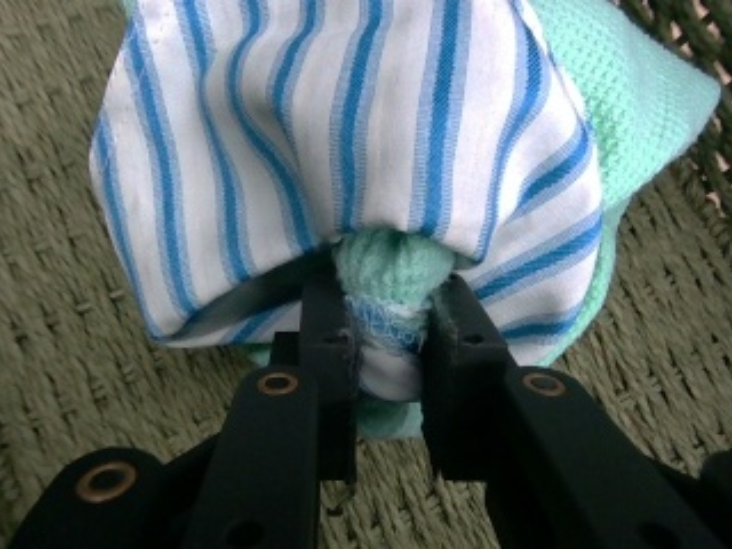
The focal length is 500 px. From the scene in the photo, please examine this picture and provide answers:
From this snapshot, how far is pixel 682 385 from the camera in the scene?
0.180 meters

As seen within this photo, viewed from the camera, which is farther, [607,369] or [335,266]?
[607,369]

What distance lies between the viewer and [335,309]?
0.279 ft

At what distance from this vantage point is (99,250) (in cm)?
16.0

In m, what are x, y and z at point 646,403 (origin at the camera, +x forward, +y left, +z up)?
(0.176, -0.096, -0.044)

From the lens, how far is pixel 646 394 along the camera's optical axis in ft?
0.579

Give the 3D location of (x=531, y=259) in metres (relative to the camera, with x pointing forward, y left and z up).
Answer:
(0.093, -0.030, 0.003)

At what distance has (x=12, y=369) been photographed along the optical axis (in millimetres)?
151

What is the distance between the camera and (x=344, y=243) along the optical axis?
0.089 m

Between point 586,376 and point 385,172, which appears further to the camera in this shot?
point 586,376

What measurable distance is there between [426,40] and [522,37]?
0.015m

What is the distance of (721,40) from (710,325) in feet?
0.310

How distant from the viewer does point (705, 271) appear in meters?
0.185

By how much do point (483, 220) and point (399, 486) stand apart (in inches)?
4.40

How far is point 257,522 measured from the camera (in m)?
0.047

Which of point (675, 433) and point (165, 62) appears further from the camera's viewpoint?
point (675, 433)

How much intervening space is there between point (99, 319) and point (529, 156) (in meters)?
0.140
